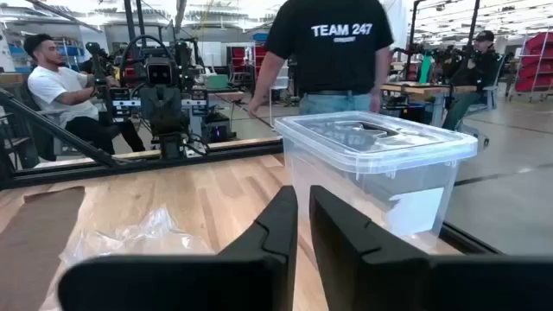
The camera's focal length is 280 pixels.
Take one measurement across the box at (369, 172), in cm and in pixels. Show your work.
Real span ~ 25.1 cm
Edges: (285, 152), (450, 193)
Span in the image = sqrt((450 - 285)**2 + (193 - 152)**2) = 170 px
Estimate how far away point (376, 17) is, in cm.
100.5
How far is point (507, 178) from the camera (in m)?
2.33
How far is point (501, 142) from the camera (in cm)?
311.0
